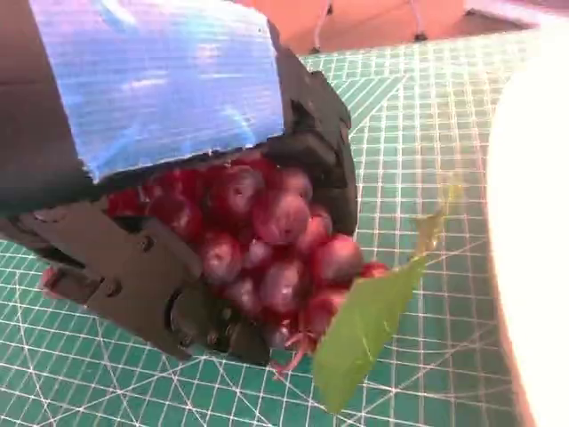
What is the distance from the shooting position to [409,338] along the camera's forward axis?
129 millimetres

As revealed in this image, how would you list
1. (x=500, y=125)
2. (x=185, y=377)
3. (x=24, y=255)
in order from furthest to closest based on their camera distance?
(x=24, y=255) → (x=185, y=377) → (x=500, y=125)

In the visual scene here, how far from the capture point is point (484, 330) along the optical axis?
0.409 ft

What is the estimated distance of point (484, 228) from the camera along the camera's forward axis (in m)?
0.151

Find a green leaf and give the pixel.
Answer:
[364,334]

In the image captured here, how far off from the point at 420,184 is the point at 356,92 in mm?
96

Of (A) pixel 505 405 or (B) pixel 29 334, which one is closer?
(A) pixel 505 405

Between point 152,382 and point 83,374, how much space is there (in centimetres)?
3.6

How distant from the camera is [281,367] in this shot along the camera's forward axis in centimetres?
13.0

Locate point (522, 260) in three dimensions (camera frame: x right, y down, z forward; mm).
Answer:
(58, 11, 83)

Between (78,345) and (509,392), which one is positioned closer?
(509,392)

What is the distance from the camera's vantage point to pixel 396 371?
12.3 centimetres

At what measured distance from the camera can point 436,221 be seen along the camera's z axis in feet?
0.507

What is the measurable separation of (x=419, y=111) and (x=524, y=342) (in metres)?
0.168

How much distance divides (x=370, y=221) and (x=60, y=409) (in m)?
0.158

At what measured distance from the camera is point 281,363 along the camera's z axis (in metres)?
0.134

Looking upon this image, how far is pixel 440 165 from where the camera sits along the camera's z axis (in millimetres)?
180

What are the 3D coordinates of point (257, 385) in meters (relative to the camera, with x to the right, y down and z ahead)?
(-0.010, 0.064, 0.131)
